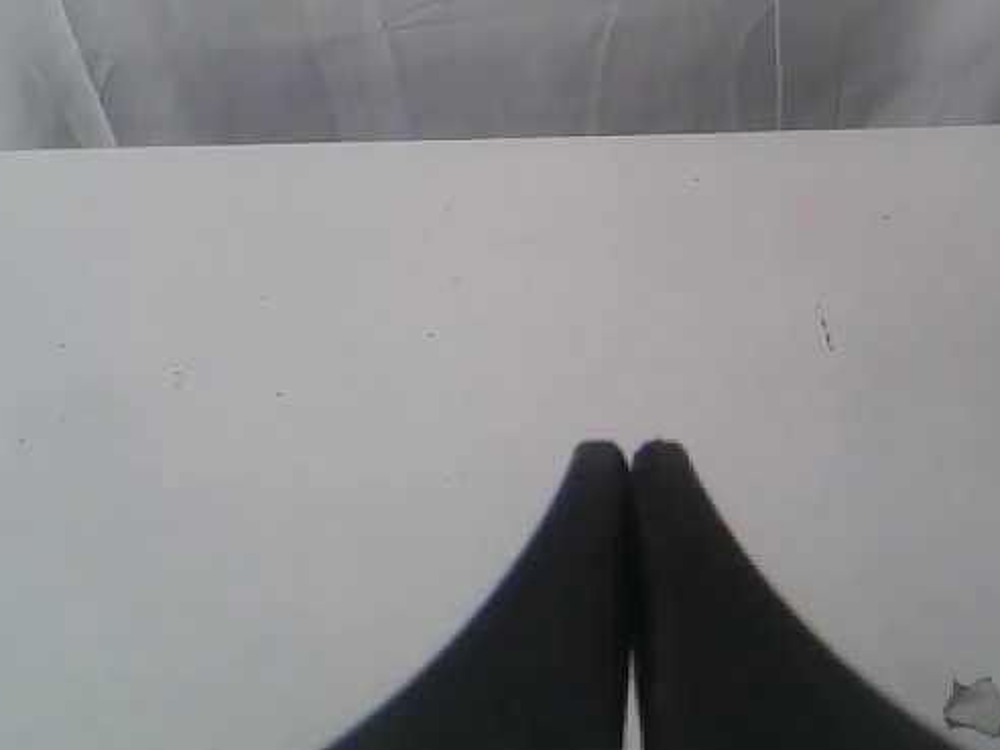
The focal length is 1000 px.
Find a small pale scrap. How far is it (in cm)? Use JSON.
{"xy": [974, 704], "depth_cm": 33.3}
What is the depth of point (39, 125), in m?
0.894
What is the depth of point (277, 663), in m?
0.357
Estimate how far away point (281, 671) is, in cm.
35.4
